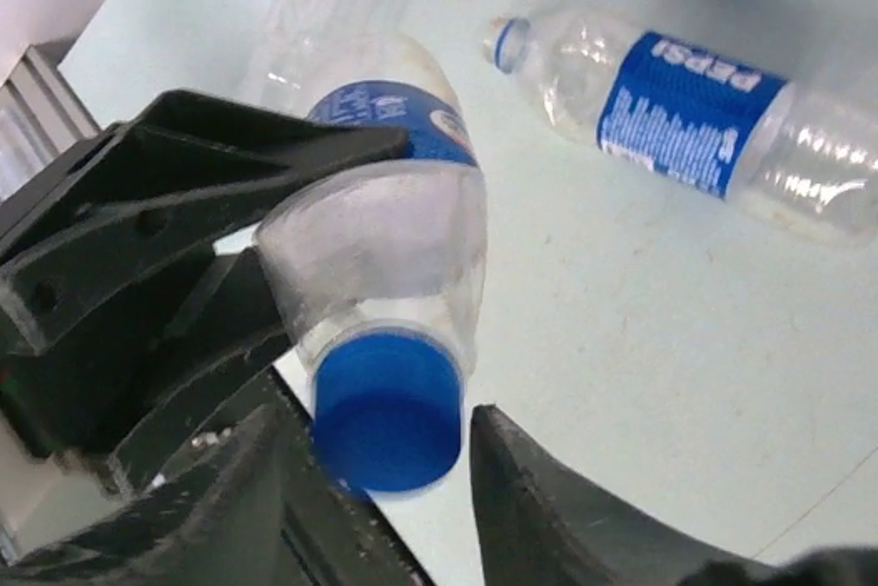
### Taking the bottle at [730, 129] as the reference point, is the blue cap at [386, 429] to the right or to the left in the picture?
left

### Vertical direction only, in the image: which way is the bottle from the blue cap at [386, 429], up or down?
up

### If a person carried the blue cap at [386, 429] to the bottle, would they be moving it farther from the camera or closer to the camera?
farther

